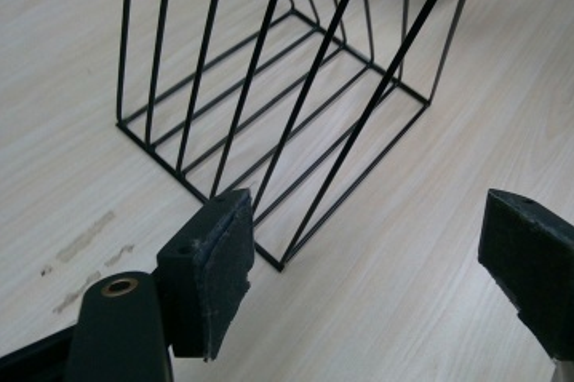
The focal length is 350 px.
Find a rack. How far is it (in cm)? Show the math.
Location: (310, 114)
Edge pixels: (127, 135), (403, 135)
Size in the image = 403 - 127 = 276 px
Physical size ≈ 21.0 cm
Distance from the camera = focal length × physical size / size in the image = 350 × 21.0 / 276 = 26.6 cm
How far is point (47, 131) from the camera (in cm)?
24.1
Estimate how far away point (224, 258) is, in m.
0.077
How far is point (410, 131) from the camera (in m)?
0.291
